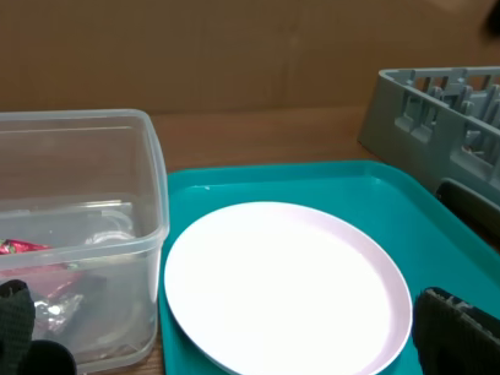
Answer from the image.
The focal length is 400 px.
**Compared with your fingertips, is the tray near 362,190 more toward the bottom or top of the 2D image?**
Top

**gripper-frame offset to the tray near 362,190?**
Right: 15.8 cm / down: 16.0 cm / forward: 32.8 cm

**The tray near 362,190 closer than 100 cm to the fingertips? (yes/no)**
Yes

